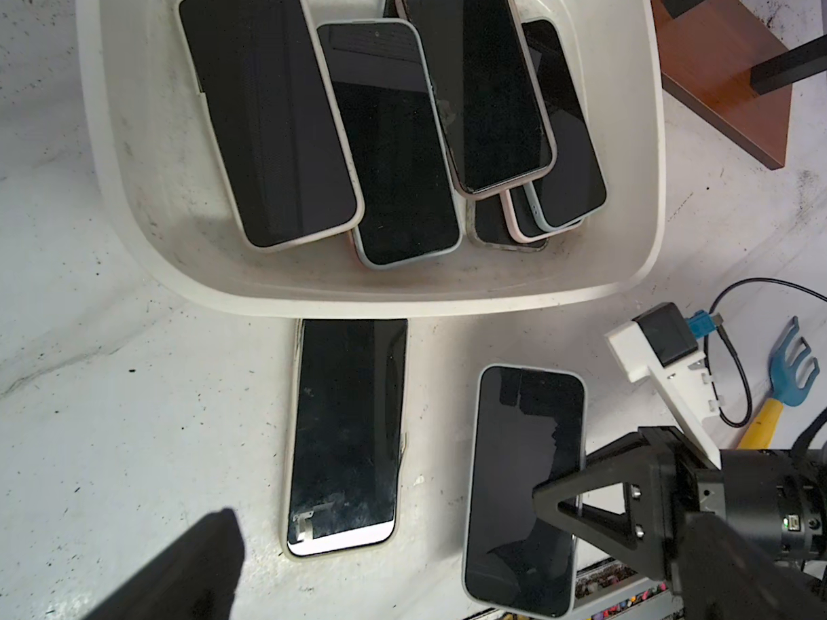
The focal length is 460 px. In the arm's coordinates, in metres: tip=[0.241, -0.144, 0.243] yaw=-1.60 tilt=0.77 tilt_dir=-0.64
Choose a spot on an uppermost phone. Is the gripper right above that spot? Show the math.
Uppermost phone: at (457, 2)
Where the gripper would land: (299, 413)
Error right in the picture ≈ 0.085 m
Error up in the picture ≈ 0.258 m
Picture right, in the arm's axes = (cos(yaw), sin(yaw)) = (cos(-1.60), sin(-1.60)) = (-0.029, -1.000)
Picture up, in the arm's axes = (-sin(yaw), cos(yaw)) = (1.000, -0.029)
Move = error right × picture right + error up × picture up = 0.085 × (-0.029, -1.000) + 0.258 × (1.000, -0.029) = (0.256, -0.092) m
Target = tip + move = (0.241, -0.144) + (0.256, -0.092) = (0.497, -0.236) m
Length of the move = √(0.256² + (-0.092)²) = 0.272 m
Lined up (within 0.02 m)? 0.272 ≥ 0.02, so no
